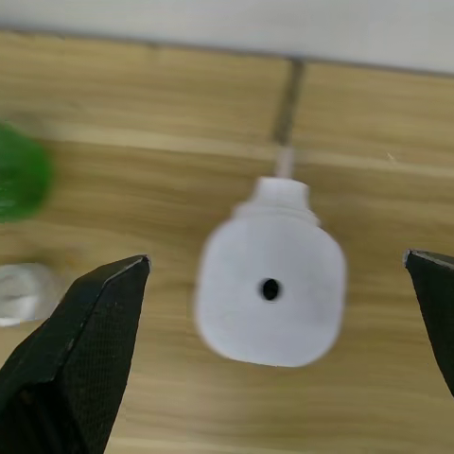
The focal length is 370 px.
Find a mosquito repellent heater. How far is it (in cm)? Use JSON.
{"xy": [270, 286], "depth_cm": 14.0}
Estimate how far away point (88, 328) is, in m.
0.065
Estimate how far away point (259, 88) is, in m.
0.203
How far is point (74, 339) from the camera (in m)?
0.061
